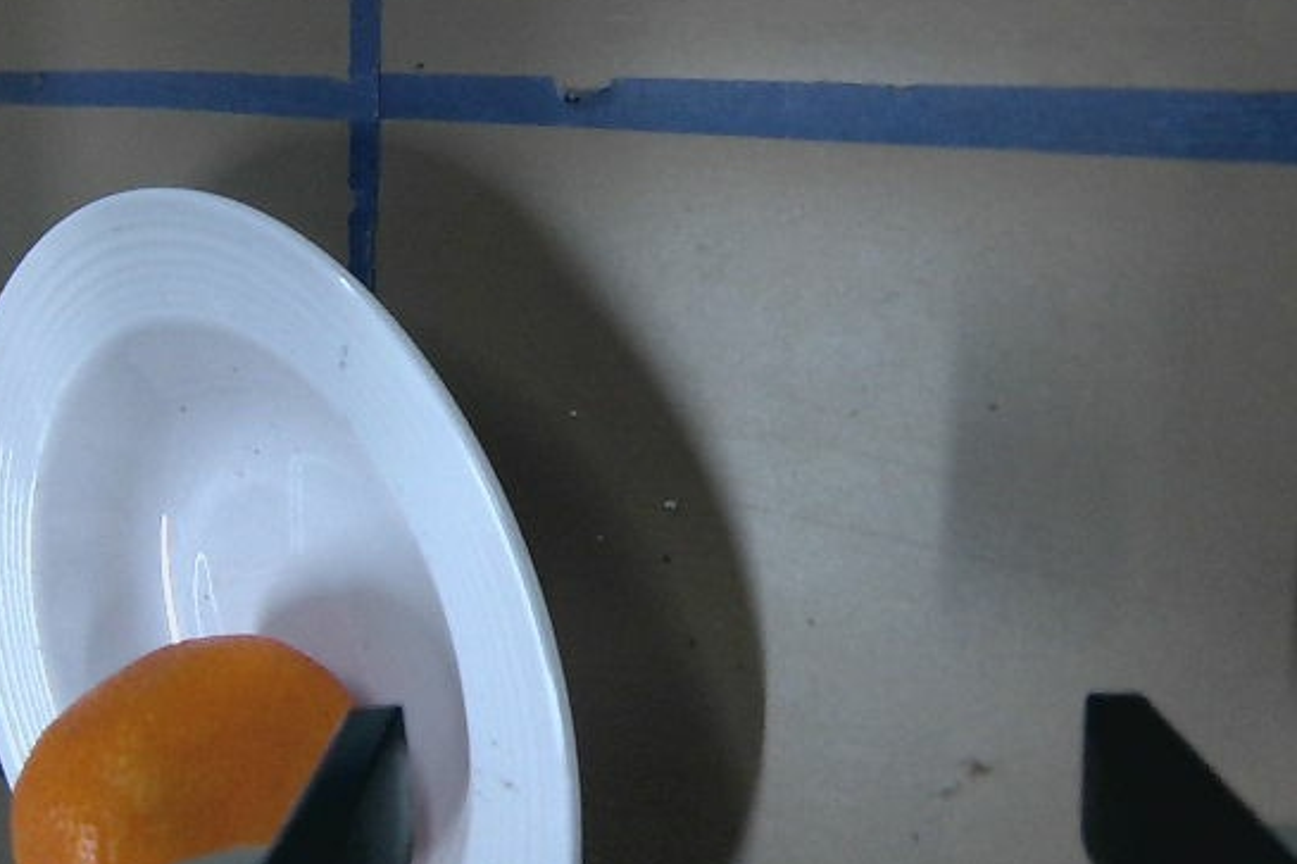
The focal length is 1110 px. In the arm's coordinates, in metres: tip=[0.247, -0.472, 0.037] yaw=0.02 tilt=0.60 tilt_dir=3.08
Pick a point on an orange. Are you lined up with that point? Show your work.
Orange: at (184, 755)
Going straight down, the gripper lands at: (862, 635)
Offset right in the picture ≈ -0.128 m
Offset up in the picture ≈ -0.032 m
Picture right, in the arm's axes = (cos(yaw), sin(yaw)) = (cos(0.02), sin(0.02)) = (1.000, 0.020)
Picture up, in the arm's axes = (-sin(yaw), cos(yaw)) = (-0.020, 1.000)
Move = offset right × picture right + offset up × picture up = -0.128 × (1.000, 0.020) + (-0.032) × (-0.020, 1.000) = (-0.127, -0.035) m
Target = tip + move = (0.247, -0.472) + (-0.127, -0.035) = (0.120, -0.507) m
Length of the move = √((-0.127)² + (-0.035)²) = 0.132 m
Lined up (within 0.02 m)? 0.132 ≥ 0.02, so no
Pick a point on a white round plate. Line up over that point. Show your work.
White round plate: at (210, 443)
Going straight down, the gripper lands at: (862, 635)
Offset right in the picture ≈ -0.178 m
Offset up in the picture ≈ 0.023 m
Picture right, in the arm's axes = (cos(yaw), sin(yaw)) = (cos(0.02), sin(0.02)) = (1.000, 0.020)
Picture up, in the arm's axes = (-sin(yaw), cos(yaw)) = (-0.020, 1.000)
Move = offset right × picture right + offset up × picture up = -0.178 × (1.000, 0.020) + 0.023 × (-0.020, 1.000) = (-0.178, 0.019) m
Target = tip + move = (0.247, -0.472) + (-0.178, 0.019) = (0.069, -0.453) m
Length of the move = √((-0.178)² + 0.019²) = 0.179 m
Lined up before the move (within 0.02 m)? 0.179 ≥ 0.02, so no
